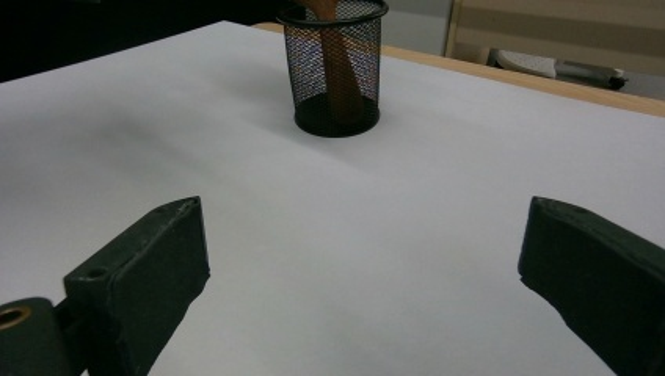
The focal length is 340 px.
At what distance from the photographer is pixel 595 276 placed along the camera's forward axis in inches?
2.72

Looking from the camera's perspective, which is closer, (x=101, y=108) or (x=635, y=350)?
(x=635, y=350)

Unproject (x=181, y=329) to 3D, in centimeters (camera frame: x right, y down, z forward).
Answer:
(-7.6, 7.2, 17.1)

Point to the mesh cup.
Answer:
(336, 66)

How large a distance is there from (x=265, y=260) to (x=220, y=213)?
0.183 feet

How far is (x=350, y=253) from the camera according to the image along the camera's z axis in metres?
0.206

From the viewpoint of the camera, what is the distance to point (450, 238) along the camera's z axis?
0.210 metres

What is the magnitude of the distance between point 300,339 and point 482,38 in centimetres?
149.0

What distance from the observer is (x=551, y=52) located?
122.6 centimetres

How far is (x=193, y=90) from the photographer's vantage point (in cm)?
40.0

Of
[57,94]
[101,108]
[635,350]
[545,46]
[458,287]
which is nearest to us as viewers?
[635,350]

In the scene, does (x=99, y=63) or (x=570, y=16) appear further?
(x=570, y=16)

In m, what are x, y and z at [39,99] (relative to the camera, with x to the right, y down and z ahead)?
(-0.340, -0.103, 0.394)

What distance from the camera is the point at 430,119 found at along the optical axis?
0.324m

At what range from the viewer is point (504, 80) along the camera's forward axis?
436mm

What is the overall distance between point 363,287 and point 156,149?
22.6 cm

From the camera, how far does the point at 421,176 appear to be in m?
0.259

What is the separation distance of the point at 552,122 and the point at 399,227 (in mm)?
202
